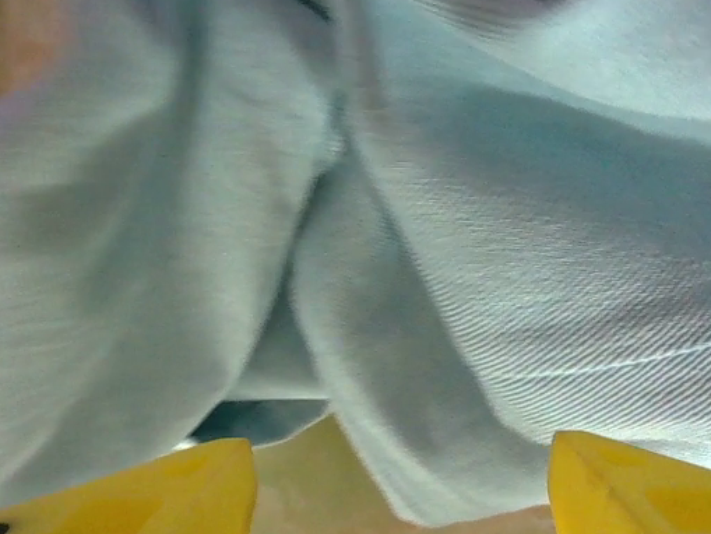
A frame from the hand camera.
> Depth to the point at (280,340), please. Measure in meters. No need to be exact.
approx. 0.20 m
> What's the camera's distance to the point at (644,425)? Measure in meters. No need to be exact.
approx. 0.12 m
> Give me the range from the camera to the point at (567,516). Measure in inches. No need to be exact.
approx. 3 in
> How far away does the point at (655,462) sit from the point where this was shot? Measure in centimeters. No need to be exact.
approx. 8 cm
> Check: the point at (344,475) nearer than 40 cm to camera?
yes
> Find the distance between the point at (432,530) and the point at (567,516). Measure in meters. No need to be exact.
approx. 0.14 m
